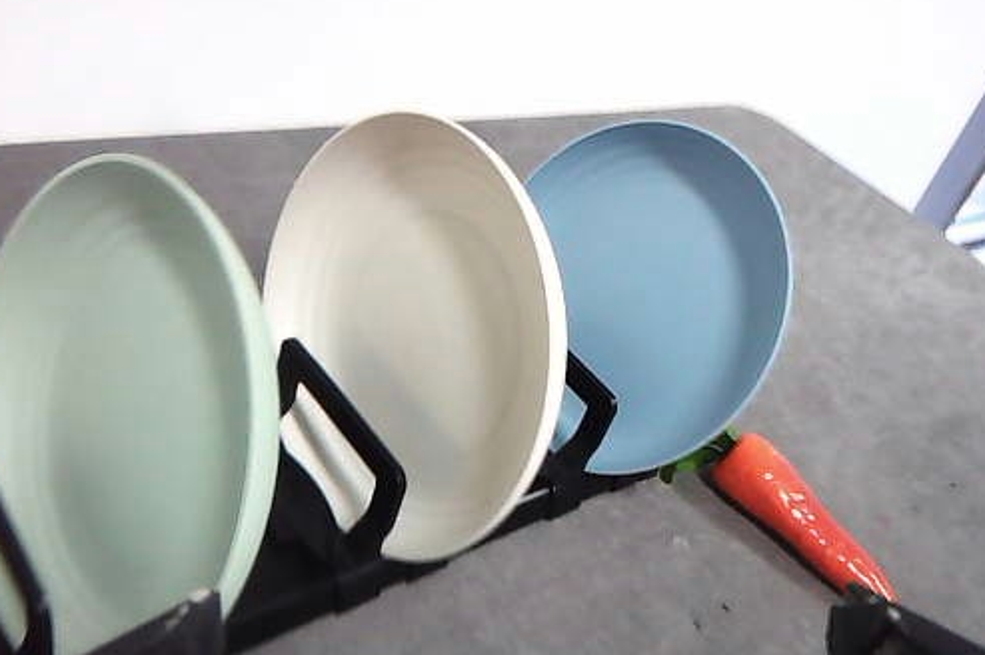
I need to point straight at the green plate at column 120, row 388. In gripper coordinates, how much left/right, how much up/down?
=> 0.170 m to the left and 0.042 m down
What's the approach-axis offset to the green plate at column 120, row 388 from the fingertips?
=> 0.245 m
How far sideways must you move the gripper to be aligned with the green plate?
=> 0.170 m to the left
